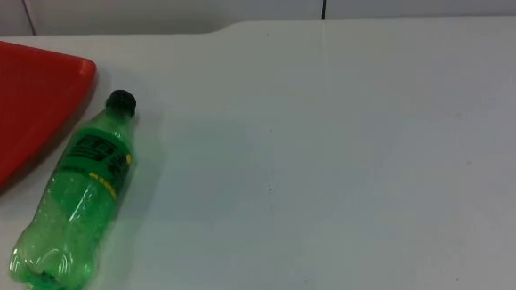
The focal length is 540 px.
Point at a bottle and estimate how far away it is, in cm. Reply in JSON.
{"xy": [54, 254], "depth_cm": 44.1}
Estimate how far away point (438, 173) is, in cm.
53.9
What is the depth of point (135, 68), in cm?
67.8
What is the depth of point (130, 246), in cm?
49.6
